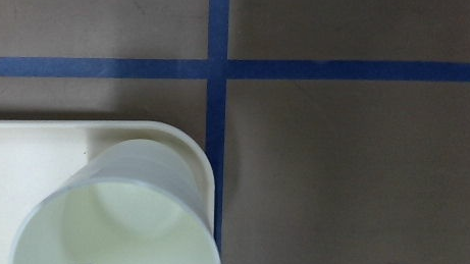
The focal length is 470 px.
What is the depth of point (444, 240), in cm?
26.4
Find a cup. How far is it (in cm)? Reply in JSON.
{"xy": [127, 216], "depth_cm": 25.5}
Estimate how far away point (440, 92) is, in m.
0.245
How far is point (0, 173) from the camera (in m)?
0.247
